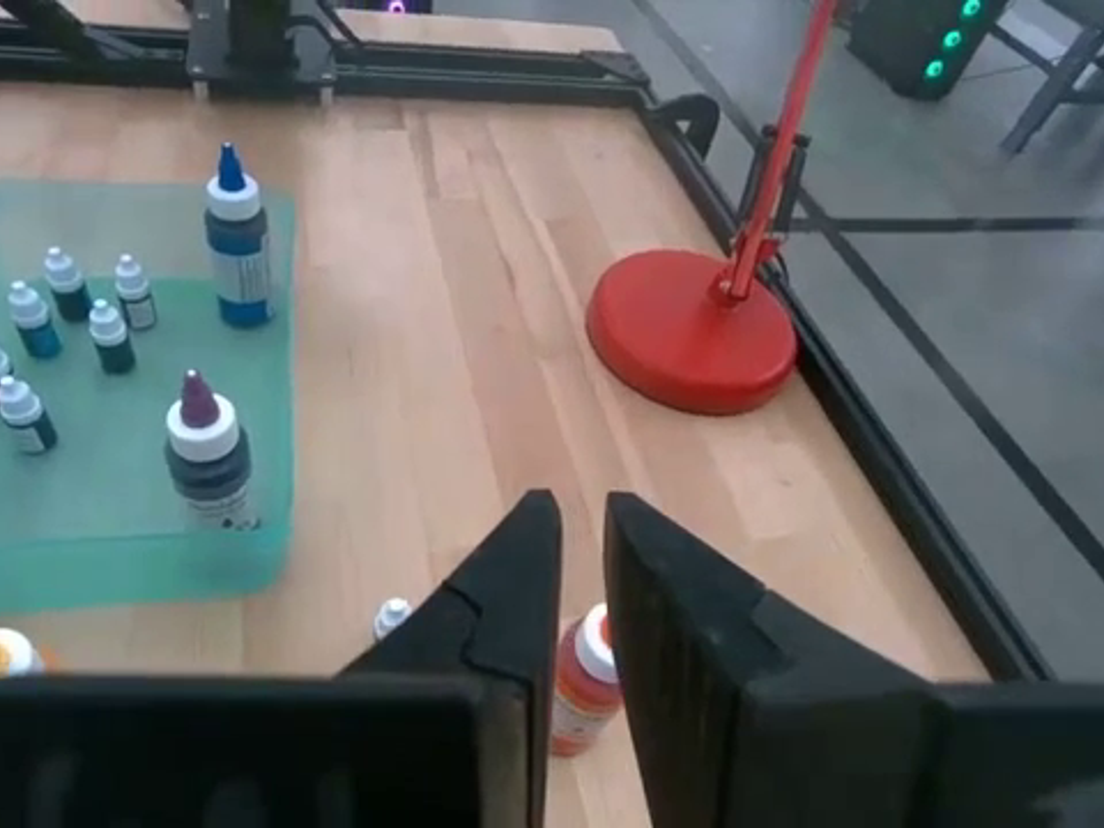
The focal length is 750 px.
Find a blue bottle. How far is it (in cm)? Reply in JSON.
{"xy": [235, 221], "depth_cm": 41.8}
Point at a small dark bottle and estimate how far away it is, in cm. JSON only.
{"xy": [109, 330], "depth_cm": 41.3}
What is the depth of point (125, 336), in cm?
42.2
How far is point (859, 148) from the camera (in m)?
2.988
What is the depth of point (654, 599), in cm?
8.0
